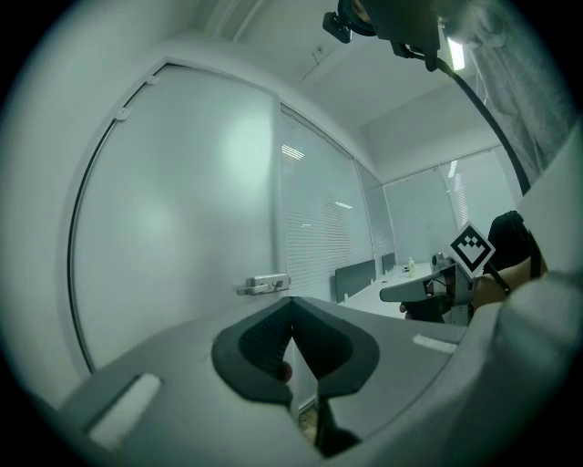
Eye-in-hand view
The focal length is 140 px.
- the depth at point (x=222, y=170)?
- 56.9 cm.
- How far apart, point to point, are point (x=350, y=145) and point (x=222, y=170)?
- 186.1 cm.
- Let me know the depth of point (x=317, y=206).
- 93.9 cm.
- I need to know if point (x=173, y=210) is closer than 100 cm to the camera. (Y/N)
- Y.
- Compute the depth of point (x=350, y=208) in camera coordinates.
- 124.6 cm.
- Farther one, point (x=209, y=243) or point (x=350, y=145)?
- Point (x=350, y=145).
